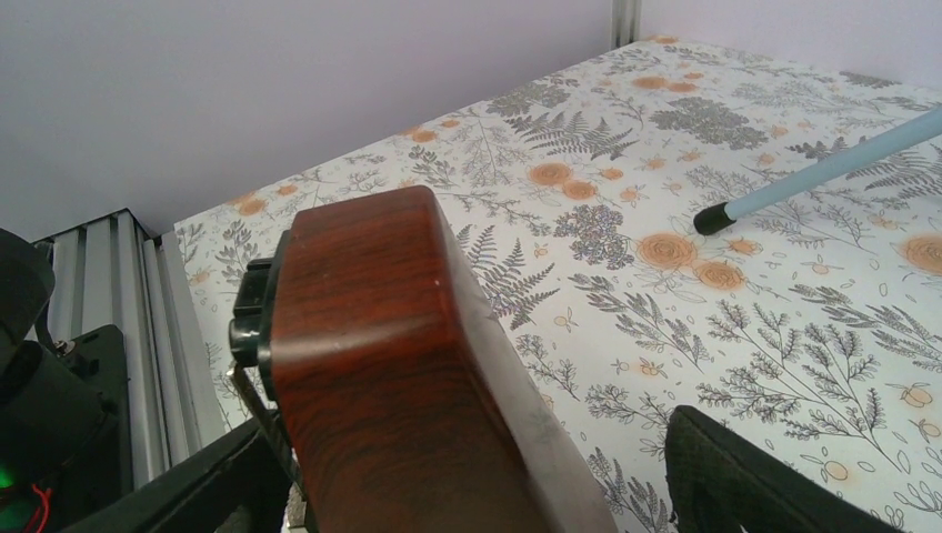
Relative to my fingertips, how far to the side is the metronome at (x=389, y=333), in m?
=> The TCP must translate sideways to align with the metronome at (x=389, y=333), by 0.012 meters to the left.
